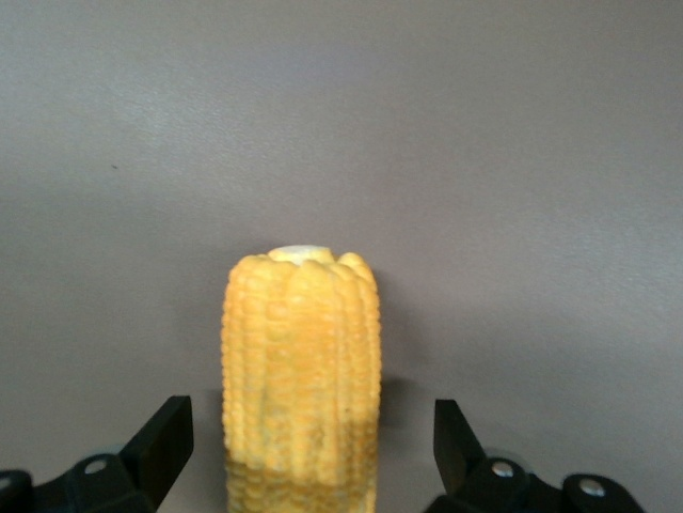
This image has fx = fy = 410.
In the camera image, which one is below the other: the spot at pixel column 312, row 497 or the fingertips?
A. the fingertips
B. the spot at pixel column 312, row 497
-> B
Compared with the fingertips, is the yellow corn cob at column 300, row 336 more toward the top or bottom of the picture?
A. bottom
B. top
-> B
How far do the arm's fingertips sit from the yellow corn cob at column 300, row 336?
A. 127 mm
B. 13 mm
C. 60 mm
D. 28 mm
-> C
